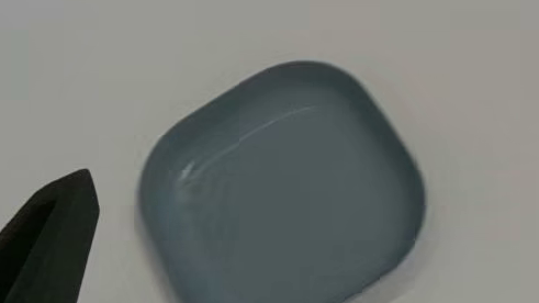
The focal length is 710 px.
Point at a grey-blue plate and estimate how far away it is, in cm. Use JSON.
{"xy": [282, 193], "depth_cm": 37.4}
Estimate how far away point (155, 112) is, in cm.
42.0
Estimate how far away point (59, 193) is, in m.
0.110
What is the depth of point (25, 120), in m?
0.443
